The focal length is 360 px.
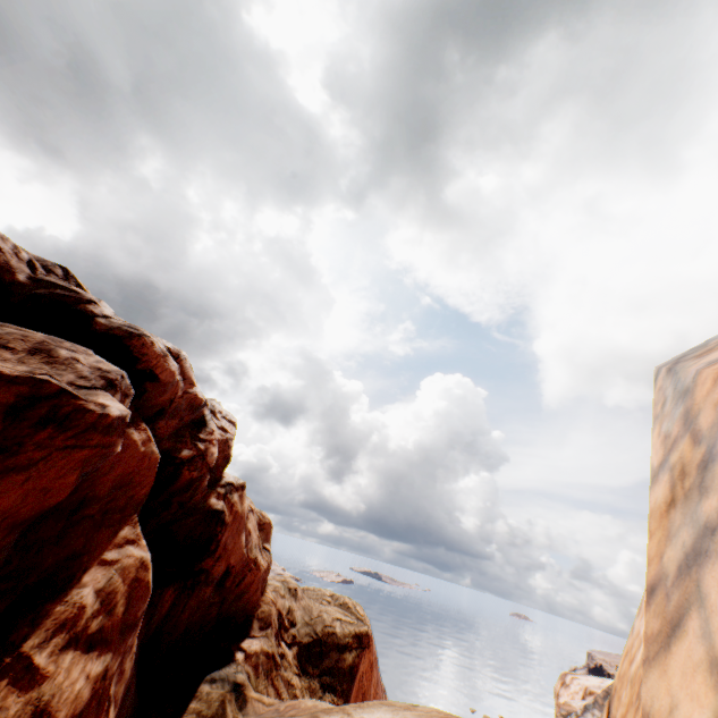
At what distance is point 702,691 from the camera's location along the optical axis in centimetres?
216

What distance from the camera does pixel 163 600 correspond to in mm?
12304

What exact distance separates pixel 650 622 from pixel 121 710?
12.5 meters

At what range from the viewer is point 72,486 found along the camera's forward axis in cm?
685

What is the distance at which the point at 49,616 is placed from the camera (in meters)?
6.99

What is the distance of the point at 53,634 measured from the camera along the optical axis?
22.2 feet

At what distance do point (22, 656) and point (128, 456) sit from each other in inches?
166

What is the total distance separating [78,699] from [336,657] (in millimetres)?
15427

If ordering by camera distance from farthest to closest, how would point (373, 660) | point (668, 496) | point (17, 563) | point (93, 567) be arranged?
point (373, 660) → point (93, 567) → point (17, 563) → point (668, 496)

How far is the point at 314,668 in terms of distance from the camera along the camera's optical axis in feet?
59.0

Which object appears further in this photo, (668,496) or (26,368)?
(26,368)

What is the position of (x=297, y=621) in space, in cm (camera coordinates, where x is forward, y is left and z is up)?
(2046, 348, -1477)

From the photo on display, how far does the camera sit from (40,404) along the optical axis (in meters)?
6.23

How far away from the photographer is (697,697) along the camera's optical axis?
220 centimetres

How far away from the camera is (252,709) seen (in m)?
12.4

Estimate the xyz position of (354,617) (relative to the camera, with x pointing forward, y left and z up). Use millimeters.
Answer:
(23661, 325, -16851)

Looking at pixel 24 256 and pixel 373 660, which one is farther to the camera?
pixel 373 660

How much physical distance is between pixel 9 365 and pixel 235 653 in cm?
1424

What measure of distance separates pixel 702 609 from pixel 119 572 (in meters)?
10.9

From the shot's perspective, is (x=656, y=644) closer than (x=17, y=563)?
Yes

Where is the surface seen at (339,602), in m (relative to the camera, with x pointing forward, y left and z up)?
(24.85, 1.35, -16.69)

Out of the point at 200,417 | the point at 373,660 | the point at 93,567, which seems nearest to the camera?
the point at 93,567

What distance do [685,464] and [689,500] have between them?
0.45m
